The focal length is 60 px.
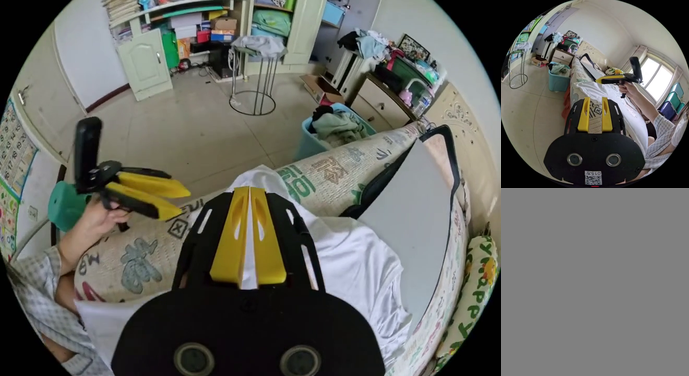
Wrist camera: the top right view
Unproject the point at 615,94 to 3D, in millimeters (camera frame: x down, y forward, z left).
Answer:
(-9, 469, -172)

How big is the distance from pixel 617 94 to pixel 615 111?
45.9 centimetres

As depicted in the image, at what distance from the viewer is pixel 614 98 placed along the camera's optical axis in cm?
38.2

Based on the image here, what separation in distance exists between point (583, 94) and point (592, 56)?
194.6 cm

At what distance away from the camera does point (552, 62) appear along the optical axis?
677 mm

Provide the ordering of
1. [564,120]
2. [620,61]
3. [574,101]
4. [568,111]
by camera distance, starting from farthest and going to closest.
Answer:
[620,61] → [564,120] → [568,111] → [574,101]

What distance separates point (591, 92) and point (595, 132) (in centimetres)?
18.8

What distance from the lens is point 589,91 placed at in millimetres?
279

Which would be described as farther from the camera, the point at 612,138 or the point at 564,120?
the point at 564,120

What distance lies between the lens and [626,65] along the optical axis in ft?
6.28

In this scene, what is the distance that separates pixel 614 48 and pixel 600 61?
3.005ft

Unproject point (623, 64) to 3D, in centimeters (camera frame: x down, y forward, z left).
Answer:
(-140.1, 204.4, -122.8)

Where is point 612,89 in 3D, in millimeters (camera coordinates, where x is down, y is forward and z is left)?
(-60, 538, -167)

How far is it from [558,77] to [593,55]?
1663 millimetres

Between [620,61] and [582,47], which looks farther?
[620,61]

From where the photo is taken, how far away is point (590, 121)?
171 millimetres

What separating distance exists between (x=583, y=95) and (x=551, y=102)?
1.819 ft

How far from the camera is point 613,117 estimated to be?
7.4cm

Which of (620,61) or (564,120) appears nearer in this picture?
(564,120)

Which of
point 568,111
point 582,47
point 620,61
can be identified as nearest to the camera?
point 568,111

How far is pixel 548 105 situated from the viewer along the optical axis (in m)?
0.48

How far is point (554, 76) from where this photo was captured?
0.49m

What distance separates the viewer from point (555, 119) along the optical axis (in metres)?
0.43
